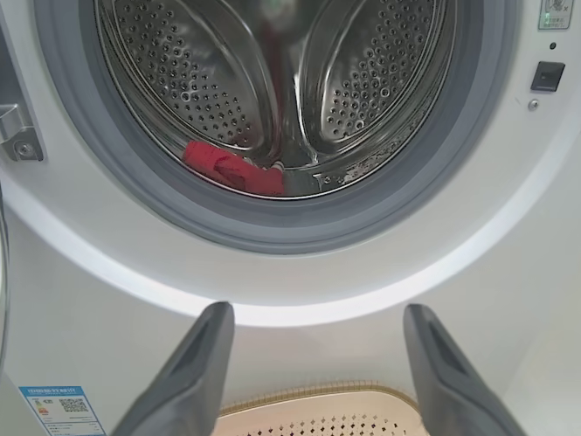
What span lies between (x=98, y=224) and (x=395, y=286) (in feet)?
0.871

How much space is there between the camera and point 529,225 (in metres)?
0.354

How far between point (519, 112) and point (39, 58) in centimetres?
33.9

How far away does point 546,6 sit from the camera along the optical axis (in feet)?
0.918

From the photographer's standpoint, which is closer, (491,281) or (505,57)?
(505,57)

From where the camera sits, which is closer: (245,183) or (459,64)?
(459,64)

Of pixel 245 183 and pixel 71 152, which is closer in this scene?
pixel 71 152

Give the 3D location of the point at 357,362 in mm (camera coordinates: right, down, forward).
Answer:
(71, 153, 441)

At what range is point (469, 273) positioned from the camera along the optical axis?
37.9 cm

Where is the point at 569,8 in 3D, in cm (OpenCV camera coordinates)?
(18.9, -14.3, 28.0)

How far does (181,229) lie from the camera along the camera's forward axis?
370 millimetres

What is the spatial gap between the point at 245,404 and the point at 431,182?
0.276m

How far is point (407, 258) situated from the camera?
1.281 ft

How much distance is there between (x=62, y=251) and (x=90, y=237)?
2.4 centimetres

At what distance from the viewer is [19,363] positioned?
1.371 feet

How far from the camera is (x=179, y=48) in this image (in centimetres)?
62.6

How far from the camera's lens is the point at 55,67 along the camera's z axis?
11.59 inches

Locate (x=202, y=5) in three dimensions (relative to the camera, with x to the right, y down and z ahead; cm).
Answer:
(-11.8, -28.6, 60.4)

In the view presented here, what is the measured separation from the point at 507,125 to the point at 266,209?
0.212 meters

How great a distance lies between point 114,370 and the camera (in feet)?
1.407

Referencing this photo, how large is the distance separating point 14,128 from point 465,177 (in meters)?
0.336
